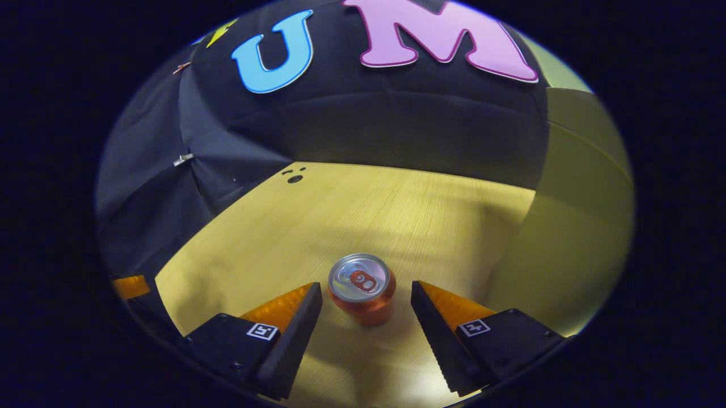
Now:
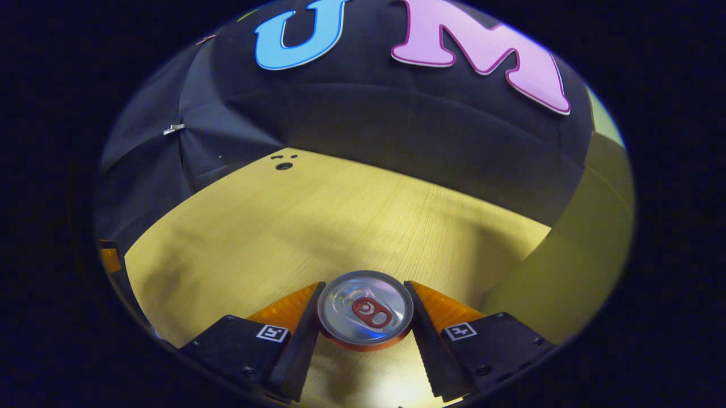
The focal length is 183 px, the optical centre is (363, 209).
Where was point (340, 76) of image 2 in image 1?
[323, 90]
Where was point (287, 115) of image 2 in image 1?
[288, 132]
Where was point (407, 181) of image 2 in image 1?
[408, 175]
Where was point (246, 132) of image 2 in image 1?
[254, 153]
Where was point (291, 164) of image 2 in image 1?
[301, 176]
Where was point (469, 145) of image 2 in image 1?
[454, 131]
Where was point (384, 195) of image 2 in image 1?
[387, 190]
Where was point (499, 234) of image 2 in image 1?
[504, 211]
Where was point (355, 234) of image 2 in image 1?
[364, 227]
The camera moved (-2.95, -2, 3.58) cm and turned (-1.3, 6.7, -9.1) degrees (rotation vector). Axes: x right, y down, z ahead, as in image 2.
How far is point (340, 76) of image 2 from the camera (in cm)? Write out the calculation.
In image 1: (323, 90)
Lens distortion: too large to triangulate
Depth by eye ≈ 27.9 cm
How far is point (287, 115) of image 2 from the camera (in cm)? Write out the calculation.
In image 1: (288, 132)
Lens distortion: too large to triangulate
Depth by eye ≈ 43.3 cm
